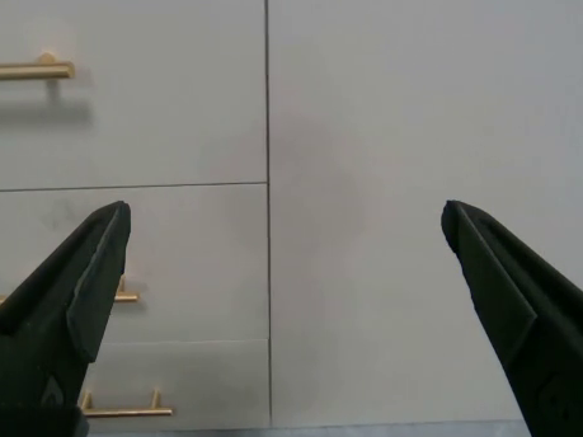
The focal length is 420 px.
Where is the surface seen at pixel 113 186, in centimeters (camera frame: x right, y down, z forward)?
(-16.1, -2.9, 36.3)

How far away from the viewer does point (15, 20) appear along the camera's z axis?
26.8cm

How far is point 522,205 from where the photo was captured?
43.5 cm

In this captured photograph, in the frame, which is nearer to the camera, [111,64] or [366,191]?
[111,64]

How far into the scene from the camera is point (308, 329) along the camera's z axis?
0.53 meters

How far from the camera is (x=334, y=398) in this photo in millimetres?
659

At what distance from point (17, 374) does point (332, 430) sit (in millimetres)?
750

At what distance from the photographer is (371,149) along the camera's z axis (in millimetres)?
372

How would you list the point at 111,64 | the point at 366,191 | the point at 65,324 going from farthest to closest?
the point at 366,191, the point at 111,64, the point at 65,324

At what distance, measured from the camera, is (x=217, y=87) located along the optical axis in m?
0.32

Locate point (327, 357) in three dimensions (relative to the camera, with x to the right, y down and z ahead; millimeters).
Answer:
(48, 193, 581)

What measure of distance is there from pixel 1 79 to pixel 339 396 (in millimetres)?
606

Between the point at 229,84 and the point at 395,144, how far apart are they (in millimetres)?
154

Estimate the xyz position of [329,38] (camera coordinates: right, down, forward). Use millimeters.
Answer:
(27, -132, 307)

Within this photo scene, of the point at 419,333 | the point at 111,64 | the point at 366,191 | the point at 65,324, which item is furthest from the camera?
the point at 419,333

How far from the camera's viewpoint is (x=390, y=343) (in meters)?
0.57

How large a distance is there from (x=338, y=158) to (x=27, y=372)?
33.1 centimetres

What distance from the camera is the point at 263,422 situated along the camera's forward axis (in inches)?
27.56

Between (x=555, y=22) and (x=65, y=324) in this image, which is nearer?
(x=65, y=324)

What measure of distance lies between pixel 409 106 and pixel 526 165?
140mm

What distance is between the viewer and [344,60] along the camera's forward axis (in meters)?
0.32

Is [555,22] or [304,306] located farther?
[304,306]

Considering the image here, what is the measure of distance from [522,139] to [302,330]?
1.063ft
